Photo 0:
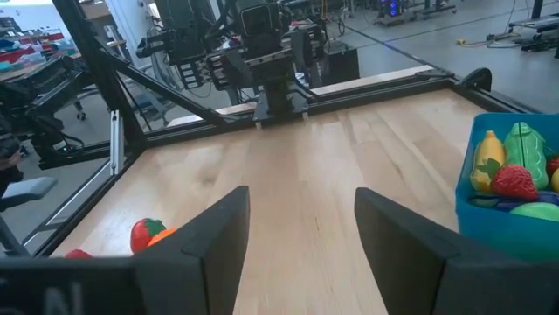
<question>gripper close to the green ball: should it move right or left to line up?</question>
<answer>Right</answer>
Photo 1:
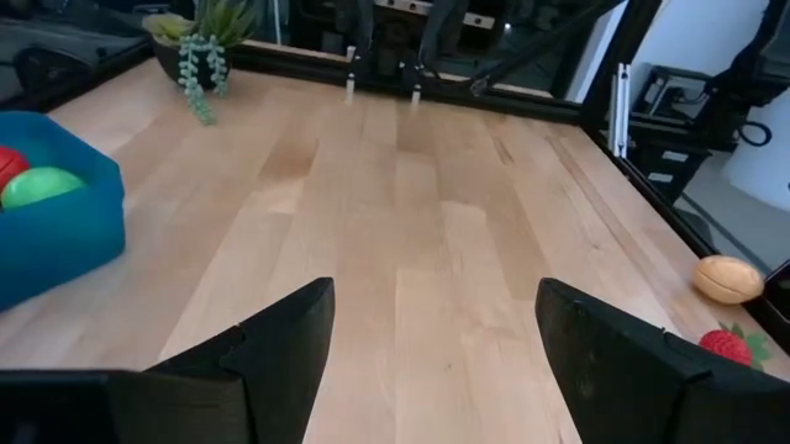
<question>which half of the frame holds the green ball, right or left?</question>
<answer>Left</answer>
